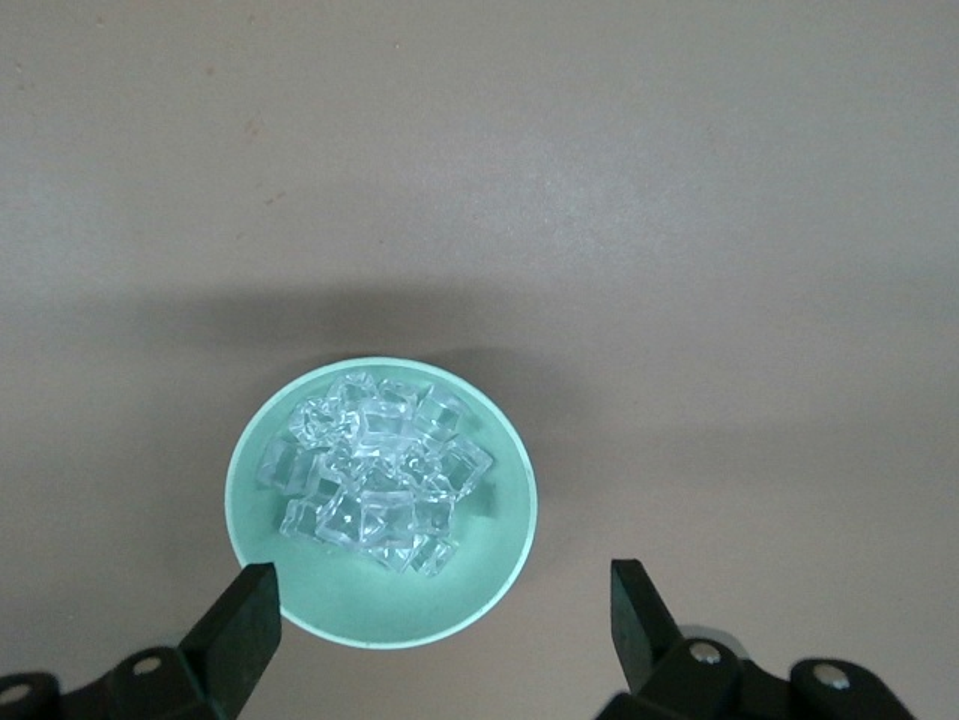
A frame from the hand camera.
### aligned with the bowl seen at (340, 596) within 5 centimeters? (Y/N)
N

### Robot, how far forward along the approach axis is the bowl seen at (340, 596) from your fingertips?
Approx. 4.3 inches

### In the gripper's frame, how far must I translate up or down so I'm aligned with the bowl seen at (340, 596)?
Down: 2.6 inches

